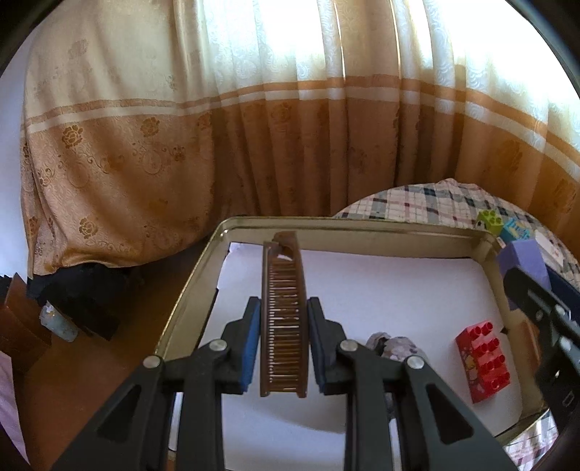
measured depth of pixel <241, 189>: 110.0 cm.
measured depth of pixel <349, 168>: 60.9 cm.
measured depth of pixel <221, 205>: 111.1 cm.
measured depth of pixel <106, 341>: 75.8 cm.
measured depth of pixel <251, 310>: 10.3 cm.
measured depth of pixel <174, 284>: 101.9 cm.
